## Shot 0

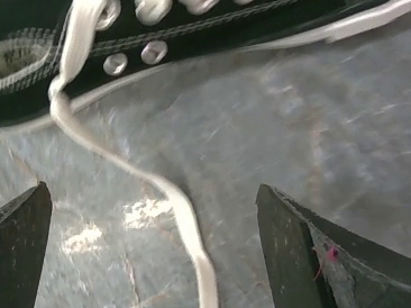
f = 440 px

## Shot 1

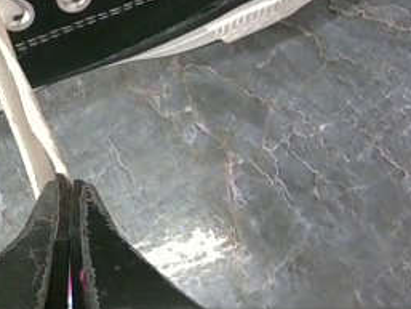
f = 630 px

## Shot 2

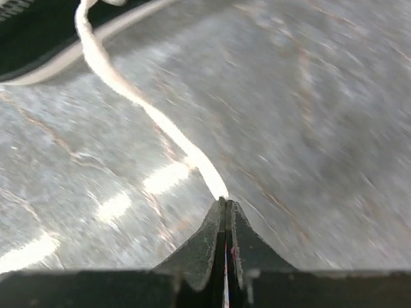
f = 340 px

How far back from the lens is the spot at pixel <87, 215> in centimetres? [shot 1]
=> around 11.9 cm
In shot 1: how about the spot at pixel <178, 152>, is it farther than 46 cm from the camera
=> no
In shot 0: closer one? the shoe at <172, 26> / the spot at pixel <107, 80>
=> the shoe at <172, 26>
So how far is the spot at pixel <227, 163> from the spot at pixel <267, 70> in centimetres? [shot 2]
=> around 5.6 cm
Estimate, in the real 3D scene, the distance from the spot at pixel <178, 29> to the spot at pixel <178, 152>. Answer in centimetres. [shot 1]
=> around 5.2 cm
